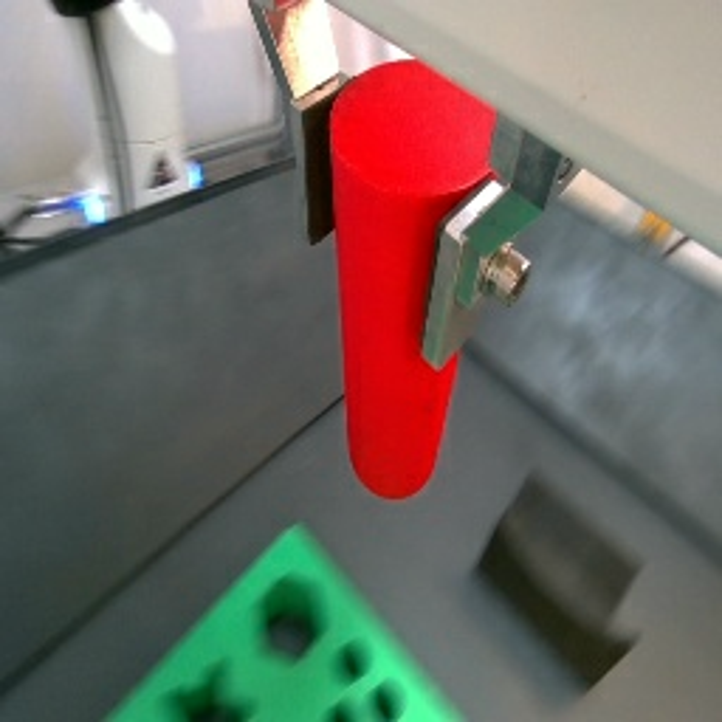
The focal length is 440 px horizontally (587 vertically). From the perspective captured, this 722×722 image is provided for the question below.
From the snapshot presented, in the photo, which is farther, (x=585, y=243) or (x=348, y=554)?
(x=585, y=243)

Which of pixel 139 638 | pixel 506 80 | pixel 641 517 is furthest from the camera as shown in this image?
pixel 641 517

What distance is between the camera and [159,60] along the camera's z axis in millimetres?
508

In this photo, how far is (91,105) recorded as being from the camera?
514mm

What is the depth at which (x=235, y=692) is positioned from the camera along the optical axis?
299 mm

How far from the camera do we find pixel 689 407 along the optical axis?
51.7 cm

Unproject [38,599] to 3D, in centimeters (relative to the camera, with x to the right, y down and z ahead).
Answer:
(-24.1, 13.5, 33.6)

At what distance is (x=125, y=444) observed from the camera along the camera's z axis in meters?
0.381

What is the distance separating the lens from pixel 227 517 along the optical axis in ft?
1.410

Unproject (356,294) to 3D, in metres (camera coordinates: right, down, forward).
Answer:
(0.001, -0.018, 0.153)

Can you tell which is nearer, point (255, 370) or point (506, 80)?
point (506, 80)

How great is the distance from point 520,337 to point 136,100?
53.3 cm

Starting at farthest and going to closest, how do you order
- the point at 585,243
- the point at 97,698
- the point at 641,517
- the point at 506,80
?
the point at 585,243 > the point at 641,517 > the point at 97,698 > the point at 506,80

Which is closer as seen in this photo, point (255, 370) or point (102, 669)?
point (102, 669)

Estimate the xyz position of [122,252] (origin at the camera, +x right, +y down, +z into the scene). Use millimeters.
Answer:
(-203, -74, 389)

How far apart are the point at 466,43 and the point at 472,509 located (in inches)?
17.61

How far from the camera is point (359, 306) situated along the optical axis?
156 millimetres

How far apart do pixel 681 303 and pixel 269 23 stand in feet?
1.970

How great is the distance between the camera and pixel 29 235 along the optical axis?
65.1cm

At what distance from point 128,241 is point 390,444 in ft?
1.032

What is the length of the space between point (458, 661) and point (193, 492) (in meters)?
0.266

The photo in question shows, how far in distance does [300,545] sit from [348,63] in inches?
31.89

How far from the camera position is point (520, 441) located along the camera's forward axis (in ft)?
1.796
